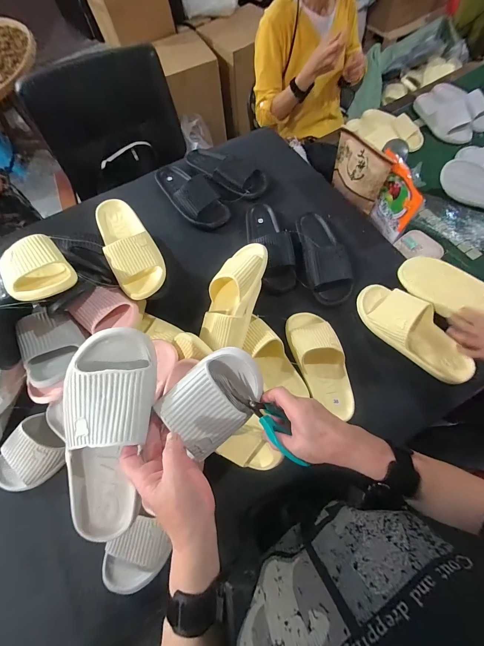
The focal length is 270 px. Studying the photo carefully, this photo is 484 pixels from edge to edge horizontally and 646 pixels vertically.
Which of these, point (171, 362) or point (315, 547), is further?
point (171, 362)

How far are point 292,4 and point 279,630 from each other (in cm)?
144.0

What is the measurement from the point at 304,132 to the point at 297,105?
0.419ft

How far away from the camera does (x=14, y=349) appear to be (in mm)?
482

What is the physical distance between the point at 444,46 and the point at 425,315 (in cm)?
156.8

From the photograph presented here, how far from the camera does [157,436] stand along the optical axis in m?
0.356

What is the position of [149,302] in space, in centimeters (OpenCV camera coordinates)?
(-21.7, -4.8, 64.3)

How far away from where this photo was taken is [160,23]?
1.736 metres

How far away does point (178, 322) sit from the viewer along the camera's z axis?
2.219 ft

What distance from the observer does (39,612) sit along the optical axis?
483 millimetres

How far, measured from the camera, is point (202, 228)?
2.557 ft

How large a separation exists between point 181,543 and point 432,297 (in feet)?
2.127

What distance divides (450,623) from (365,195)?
85.8cm

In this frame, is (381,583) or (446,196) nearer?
(381,583)

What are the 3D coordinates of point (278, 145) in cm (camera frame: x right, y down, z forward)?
(12.0, -57.9, 89.0)

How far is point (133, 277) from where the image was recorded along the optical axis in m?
0.551

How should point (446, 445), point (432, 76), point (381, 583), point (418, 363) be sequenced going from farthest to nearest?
point (432, 76)
point (446, 445)
point (418, 363)
point (381, 583)

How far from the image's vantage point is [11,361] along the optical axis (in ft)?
1.535

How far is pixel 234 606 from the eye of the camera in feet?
0.894

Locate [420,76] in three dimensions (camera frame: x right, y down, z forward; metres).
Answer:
(0.857, -1.183, 1.314)

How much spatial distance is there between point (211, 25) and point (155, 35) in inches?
16.45

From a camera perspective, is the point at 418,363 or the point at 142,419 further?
the point at 418,363

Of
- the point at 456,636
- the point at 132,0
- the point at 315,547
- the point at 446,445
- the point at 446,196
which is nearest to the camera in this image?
the point at 315,547
